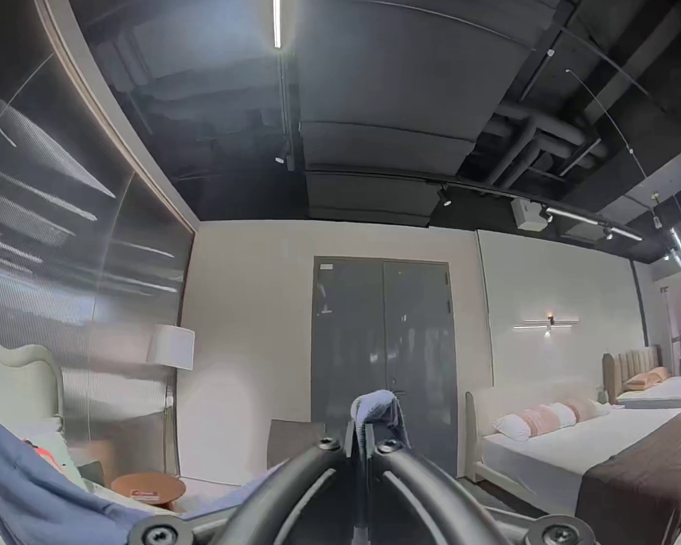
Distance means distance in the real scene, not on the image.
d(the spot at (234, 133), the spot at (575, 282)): 4.82 m
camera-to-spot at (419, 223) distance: 3.03 m
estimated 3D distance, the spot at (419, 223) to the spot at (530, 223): 1.60 m
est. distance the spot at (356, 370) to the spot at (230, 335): 1.27 m
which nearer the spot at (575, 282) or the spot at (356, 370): the spot at (356, 370)
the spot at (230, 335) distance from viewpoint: 2.56 m
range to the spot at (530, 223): 3.08 m
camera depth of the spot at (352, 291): 2.80 m
